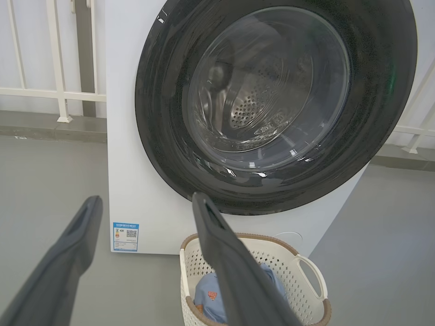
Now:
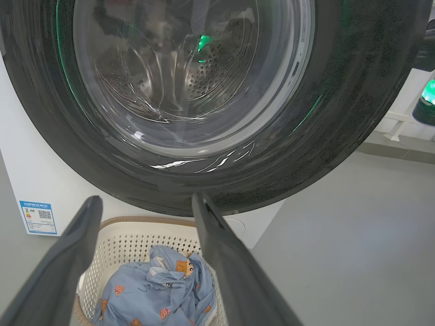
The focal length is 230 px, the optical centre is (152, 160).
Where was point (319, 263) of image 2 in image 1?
[368, 269]
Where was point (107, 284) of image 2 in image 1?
[197, 292]
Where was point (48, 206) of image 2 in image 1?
[137, 226]
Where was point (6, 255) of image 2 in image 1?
[97, 272]
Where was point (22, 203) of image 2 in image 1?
[114, 224]
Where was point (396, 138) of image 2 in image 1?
[414, 150]
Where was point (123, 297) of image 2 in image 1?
[220, 301]
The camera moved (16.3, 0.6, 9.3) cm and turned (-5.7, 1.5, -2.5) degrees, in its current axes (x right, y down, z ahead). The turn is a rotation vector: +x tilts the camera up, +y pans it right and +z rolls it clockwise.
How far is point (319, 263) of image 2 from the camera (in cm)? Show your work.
Same point in image 1: (368, 269)
Lens distortion: too large to triangulate
Depth by eye ~ 61.2 cm
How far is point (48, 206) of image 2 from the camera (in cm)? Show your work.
Same point in image 1: (137, 226)
Lens distortion: small
Corrected for the turn = (137, 226) rotated by (5.7, -1.5, 2.5) degrees = (129, 201)
Disparity in x = 129 - 48 = 81 px
Pixels from centre = 129 - 152 = -23 px
Depth = (focal length * move right - pixels from centre * move ahead) / disparity = (230 * 16.3 - (-23) * 9.3) / 81 = (3749 - (-213.9)) / 81 = 3962.9 / 81 = 48.9 cm
